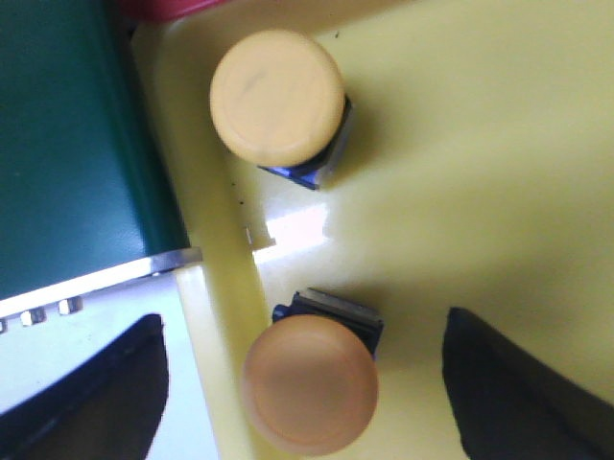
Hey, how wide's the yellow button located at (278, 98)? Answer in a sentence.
I'd put it at 1.5 inches.
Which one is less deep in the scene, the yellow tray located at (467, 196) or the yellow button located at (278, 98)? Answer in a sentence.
It looks like the yellow button is nearer.
